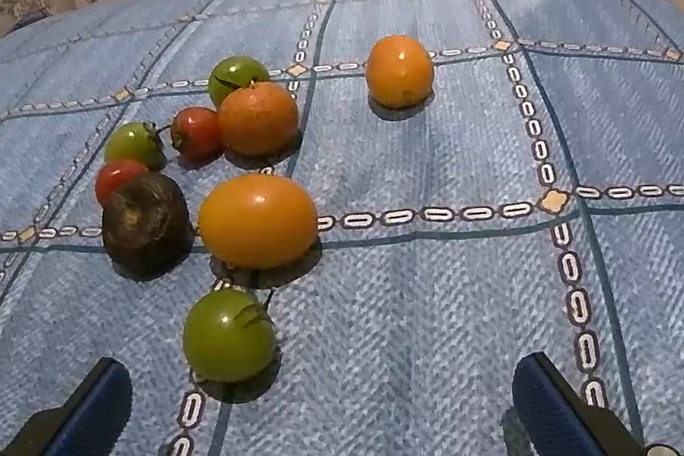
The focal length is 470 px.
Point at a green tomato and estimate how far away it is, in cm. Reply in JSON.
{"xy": [228, 335], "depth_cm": 13.2}
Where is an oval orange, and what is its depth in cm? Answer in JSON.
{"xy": [259, 219], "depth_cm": 16.0}
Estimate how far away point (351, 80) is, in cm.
26.4
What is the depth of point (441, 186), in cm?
18.9
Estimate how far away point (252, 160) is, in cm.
22.5
